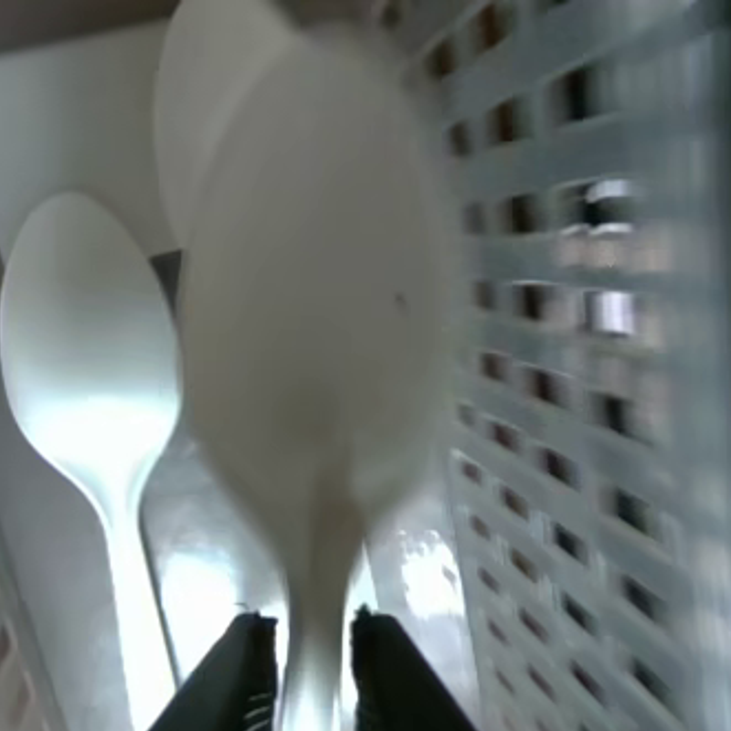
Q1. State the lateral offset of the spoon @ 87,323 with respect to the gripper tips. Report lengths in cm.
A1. 4.7 to the left

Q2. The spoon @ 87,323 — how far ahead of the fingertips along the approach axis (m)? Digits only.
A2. 0.076

